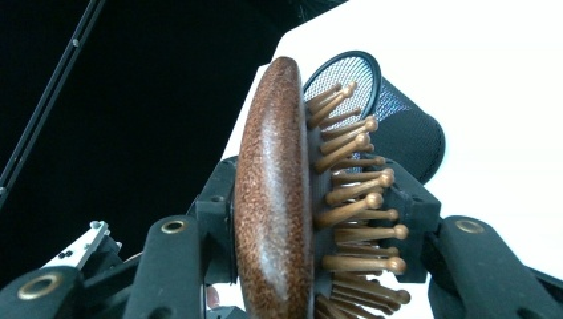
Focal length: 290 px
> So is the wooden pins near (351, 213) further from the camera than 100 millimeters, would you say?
no
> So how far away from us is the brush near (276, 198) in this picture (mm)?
62 millimeters
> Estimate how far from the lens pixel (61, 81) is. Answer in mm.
987 millimeters
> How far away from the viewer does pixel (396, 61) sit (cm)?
31.3 centimeters
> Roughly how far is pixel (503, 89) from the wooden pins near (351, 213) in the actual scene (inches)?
8.4 inches
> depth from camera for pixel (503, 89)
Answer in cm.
21.5 centimeters
